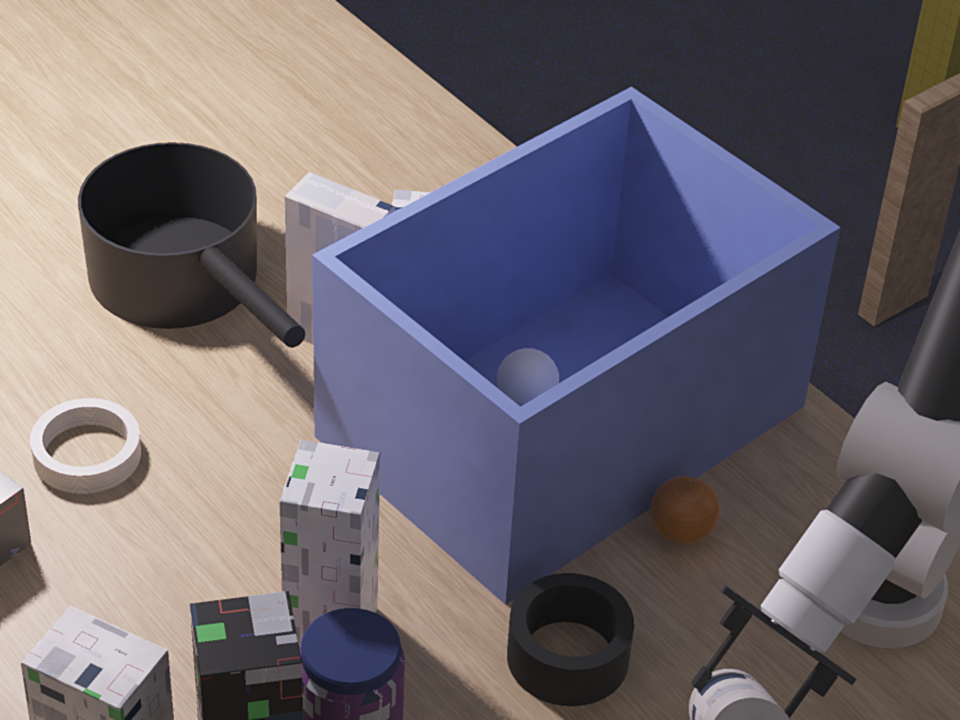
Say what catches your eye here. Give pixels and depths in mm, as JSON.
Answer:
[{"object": "bottle", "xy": [733, 699], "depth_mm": 1547}]

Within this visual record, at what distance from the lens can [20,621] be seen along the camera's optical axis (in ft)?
6.162

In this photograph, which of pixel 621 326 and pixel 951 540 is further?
pixel 621 326

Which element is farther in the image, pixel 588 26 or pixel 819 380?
pixel 588 26

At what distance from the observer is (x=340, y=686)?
1697mm

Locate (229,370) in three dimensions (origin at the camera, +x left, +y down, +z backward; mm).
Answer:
(236, 10, -2108)

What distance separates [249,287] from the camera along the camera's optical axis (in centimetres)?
202.8

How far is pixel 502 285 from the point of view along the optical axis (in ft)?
6.892

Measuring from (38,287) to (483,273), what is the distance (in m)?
0.447

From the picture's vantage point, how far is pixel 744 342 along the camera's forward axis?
1950mm

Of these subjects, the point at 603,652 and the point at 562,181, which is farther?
the point at 562,181

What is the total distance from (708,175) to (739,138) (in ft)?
5.813

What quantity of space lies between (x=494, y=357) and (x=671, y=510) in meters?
0.278

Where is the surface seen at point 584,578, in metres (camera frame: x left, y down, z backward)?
(-0.087, 0.183, -1.876)

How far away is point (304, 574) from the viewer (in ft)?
5.852

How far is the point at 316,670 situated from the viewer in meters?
1.703

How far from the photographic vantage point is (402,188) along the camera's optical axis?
231.4 centimetres

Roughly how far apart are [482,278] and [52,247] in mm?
454
